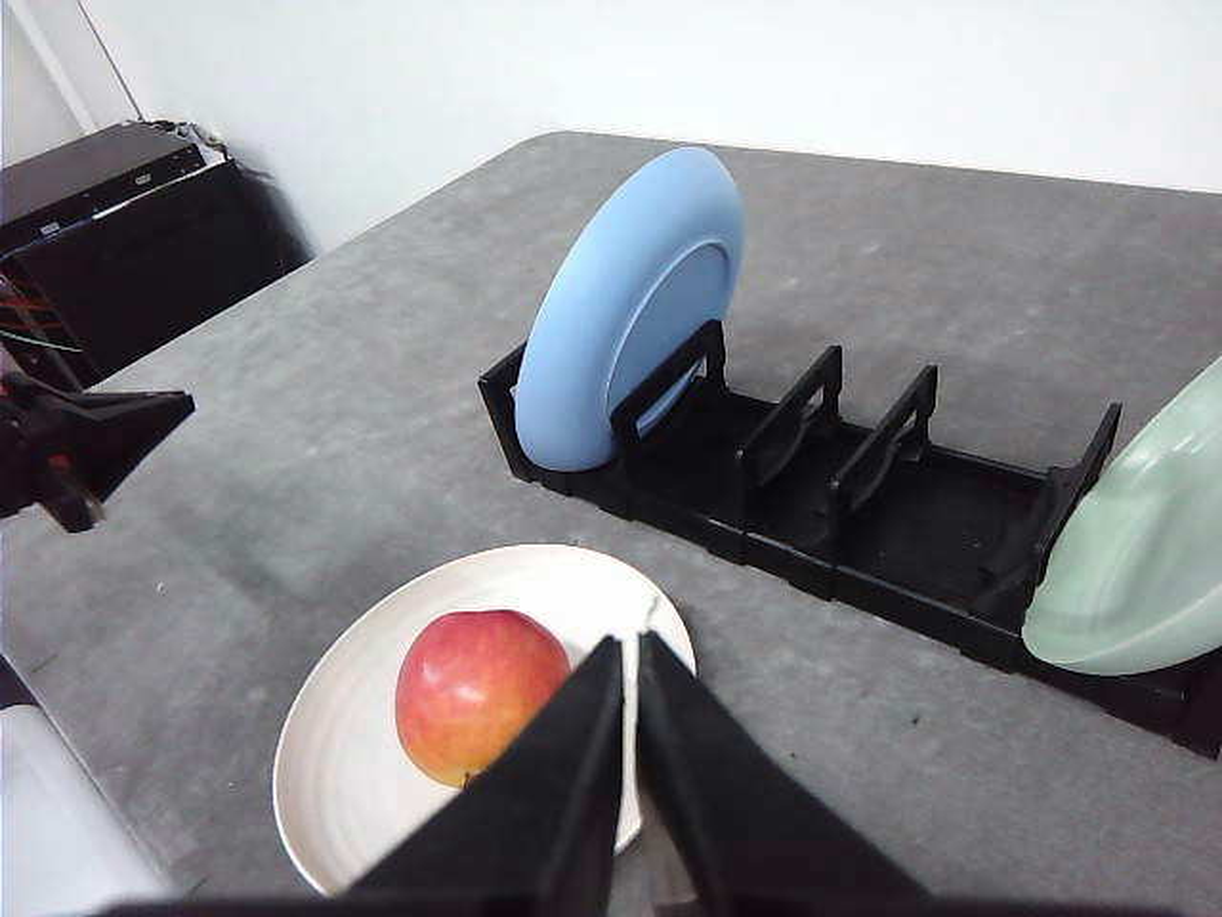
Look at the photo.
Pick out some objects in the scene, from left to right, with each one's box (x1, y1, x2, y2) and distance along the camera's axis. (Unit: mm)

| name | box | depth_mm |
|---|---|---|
| black box | [0, 122, 204, 254] | 1529 |
| black box | [0, 160, 288, 390] | 1545 |
| white plate | [273, 544, 695, 894] | 400 |
| red apple | [395, 609, 569, 787] | 359 |
| black dish rack | [479, 321, 1222, 757] | 460 |
| blue plate | [516, 147, 745, 472] | 426 |
| green plate | [1023, 359, 1222, 674] | 374 |

